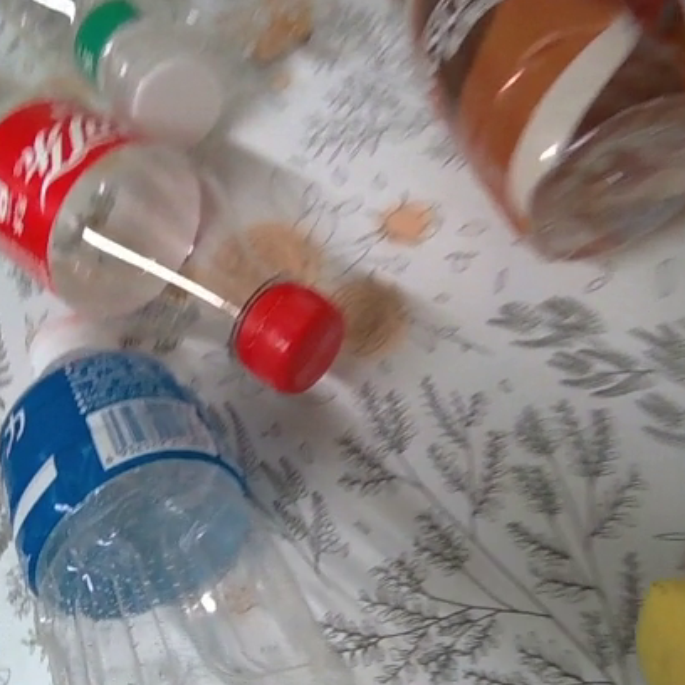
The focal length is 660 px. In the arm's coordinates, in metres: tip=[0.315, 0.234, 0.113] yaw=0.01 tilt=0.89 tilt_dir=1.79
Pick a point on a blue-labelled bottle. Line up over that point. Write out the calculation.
Blue-labelled bottle: pixel (190, 655)
Spot straight below the gripper: (402, 634)
Gap right in the image ≈ -0.063 m
Gap up in the image ≈ -0.004 m
Image right, in the arm's axes = (cos(yaw), sin(yaw)) = (cos(0.01), sin(0.01)) = (1.000, 0.010)
Image up, in the arm's axes = (-sin(yaw), cos(yaw)) = (-0.010, 1.000)
Move = gap right × image right + gap up × image up = -0.063 × (1.000, 0.010) + (-0.004) × (-0.010, 1.000) = (-0.063, -0.005) m
Goal = tip + move = (0.315, 0.234) + (-0.063, -0.005) = (0.252, 0.229) m
Distance to move = √((-0.063)² + (-0.005)²) = 0.063 m
Lined up before moving (within 0.02 m)? 0.063 ≥ 0.02, so no
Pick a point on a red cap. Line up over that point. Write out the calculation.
Red cap: pixel (291, 331)
Spot straight below the gripper: (402, 634)
Gap right in the image ≈ -0.017 m
Gap up in the image ≈ 0.073 m
Image right, in the arm's axes = (cos(yaw), sin(yaw)) = (cos(0.01), sin(0.01)) = (1.000, 0.010)
Image up, in the arm's axes = (-sin(yaw), cos(yaw)) = (-0.010, 1.000)
Move = gap right × image right + gap up × image up = -0.017 × (1.000, 0.010) + 0.073 × (-0.010, 1.000) = (-0.018, 0.073) m
Goal = tip + move = (0.315, 0.234) + (-0.018, 0.073) = (0.297, 0.307) m
Distance to move = √((-0.018)² + 0.073²) = 0.075 m
Lined up before moving (within 0.02 m)? 0.075 ≥ 0.02, so no
